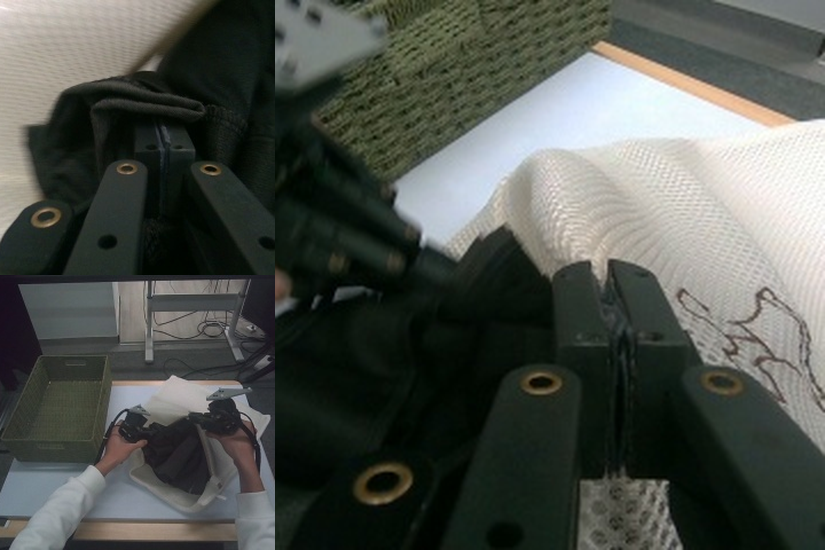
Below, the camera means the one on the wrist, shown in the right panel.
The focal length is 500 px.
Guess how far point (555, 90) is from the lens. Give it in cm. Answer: 43.2 centimetres
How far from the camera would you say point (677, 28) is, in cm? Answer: 164.4 centimetres
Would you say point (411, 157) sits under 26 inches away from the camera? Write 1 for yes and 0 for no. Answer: 1
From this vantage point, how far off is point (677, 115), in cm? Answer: 40.6 centimetres
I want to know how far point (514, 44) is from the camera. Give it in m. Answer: 0.389 metres
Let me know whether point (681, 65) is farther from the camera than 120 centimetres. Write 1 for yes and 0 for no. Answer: 1
